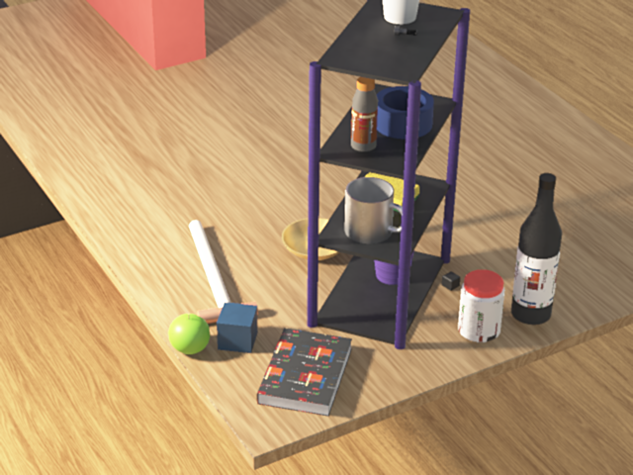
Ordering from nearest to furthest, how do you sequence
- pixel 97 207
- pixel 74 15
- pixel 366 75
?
pixel 366 75 < pixel 97 207 < pixel 74 15

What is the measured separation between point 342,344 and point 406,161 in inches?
15.21

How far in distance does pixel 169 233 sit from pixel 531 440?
115.4cm

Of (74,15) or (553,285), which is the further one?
(74,15)

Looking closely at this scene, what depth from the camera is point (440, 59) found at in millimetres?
3496

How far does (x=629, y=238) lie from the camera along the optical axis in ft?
9.425

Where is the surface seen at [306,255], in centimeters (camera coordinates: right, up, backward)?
(-2.0, -3.6, -275.7)

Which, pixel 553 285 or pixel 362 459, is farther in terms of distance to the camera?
pixel 362 459

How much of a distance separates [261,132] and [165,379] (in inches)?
31.81

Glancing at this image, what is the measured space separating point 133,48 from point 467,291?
1342 mm

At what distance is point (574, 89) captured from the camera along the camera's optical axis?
4.957m

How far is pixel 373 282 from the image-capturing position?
2730 mm

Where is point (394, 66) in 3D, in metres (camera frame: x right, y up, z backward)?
(0.127, 0.279, -2.317)

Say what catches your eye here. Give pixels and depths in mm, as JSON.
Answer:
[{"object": "bottle", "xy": [364, 116], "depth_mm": 2402}]

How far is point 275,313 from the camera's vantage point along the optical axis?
2660 mm

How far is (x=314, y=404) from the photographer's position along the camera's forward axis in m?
2.422

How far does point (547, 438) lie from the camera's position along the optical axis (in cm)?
350.1

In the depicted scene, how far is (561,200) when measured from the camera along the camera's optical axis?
298.6 centimetres
